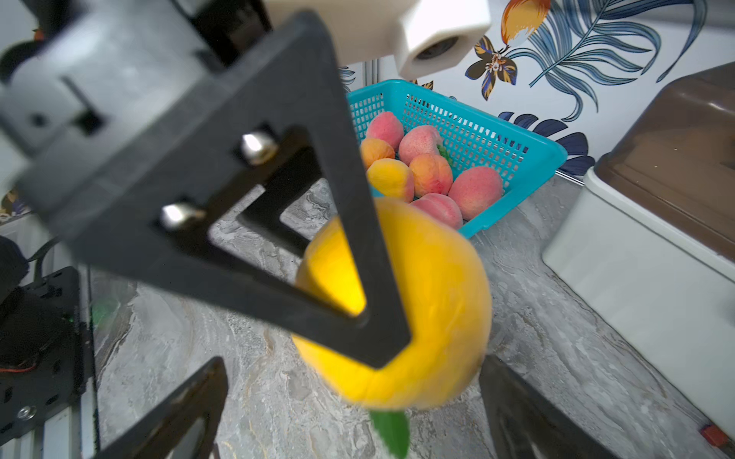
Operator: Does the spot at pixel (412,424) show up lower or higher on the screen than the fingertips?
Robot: Lower.
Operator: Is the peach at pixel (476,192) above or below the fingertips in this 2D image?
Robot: Above.
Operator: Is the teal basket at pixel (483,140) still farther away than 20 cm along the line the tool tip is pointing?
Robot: Yes.
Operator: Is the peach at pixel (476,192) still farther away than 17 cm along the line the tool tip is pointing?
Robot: Yes.
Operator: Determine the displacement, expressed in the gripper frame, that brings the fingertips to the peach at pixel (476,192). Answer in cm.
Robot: 16.0 cm to the right, 3.1 cm down, 26.9 cm forward.
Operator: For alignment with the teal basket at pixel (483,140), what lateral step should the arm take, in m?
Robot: 0.208 m to the right.
